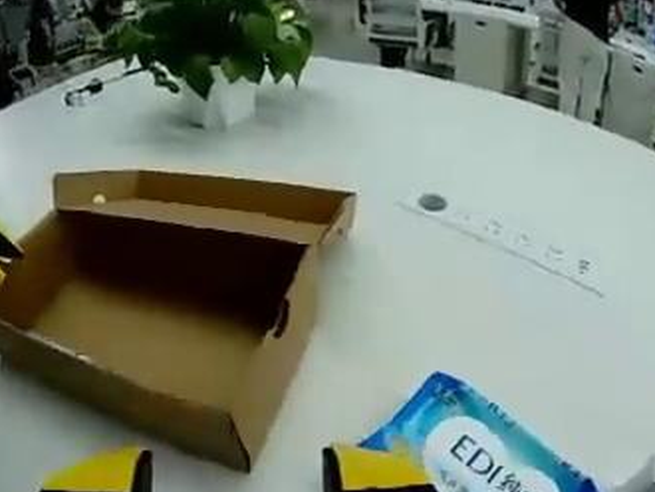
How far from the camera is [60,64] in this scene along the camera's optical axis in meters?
4.33

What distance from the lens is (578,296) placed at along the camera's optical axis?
1.294ft

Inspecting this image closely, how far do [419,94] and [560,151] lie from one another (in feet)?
1.14

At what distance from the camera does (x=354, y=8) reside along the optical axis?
4705 mm

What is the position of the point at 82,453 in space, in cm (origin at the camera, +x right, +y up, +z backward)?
(-18.5, -16.4, -25.7)

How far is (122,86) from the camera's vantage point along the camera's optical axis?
1.15m

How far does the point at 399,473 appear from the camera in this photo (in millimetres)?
92

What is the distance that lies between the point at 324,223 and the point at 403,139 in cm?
29.7

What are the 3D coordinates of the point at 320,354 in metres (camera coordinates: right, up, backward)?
(-0.004, -0.091, -0.347)

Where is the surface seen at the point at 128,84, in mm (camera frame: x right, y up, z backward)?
(-611, 533, -1159)

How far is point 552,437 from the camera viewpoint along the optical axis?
0.27 meters

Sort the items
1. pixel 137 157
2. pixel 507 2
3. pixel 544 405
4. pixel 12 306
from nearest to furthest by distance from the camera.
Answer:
pixel 544 405
pixel 12 306
pixel 137 157
pixel 507 2

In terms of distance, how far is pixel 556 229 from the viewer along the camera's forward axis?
487 mm

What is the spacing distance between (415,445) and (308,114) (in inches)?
26.88

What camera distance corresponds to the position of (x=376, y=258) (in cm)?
44.5

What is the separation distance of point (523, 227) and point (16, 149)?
1.09 metres

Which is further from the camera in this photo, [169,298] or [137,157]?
[137,157]

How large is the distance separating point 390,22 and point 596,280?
3.08 meters

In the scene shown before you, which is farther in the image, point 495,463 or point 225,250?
point 225,250

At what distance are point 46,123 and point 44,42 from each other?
5246mm

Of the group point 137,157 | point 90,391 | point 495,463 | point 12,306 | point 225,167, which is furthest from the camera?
point 137,157

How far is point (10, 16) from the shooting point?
3.93m
